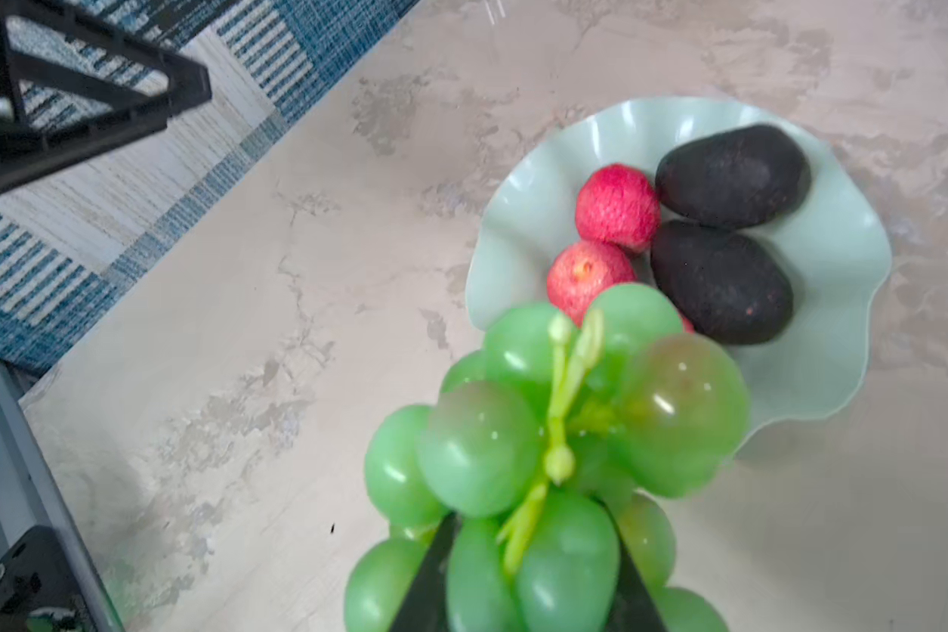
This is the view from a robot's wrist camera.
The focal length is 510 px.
(1) If the camera pans steadily, which direction, left or right, keeps the avocado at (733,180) in view the longest?
Solution: Right
(2) Assuming x increases rightward, does the avocado have a larger x-coordinate than the image's centre pixel?
Solution: Yes
